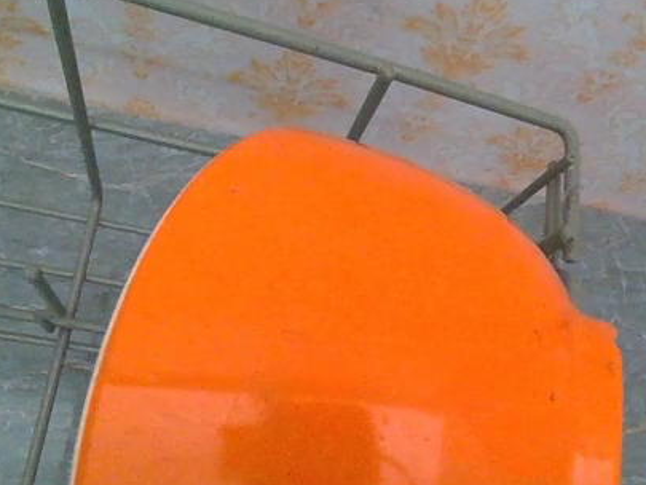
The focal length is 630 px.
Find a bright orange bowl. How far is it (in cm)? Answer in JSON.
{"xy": [335, 418], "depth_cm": 7.0}
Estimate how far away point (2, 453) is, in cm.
26.5
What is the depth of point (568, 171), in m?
0.185
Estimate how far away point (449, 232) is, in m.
0.087
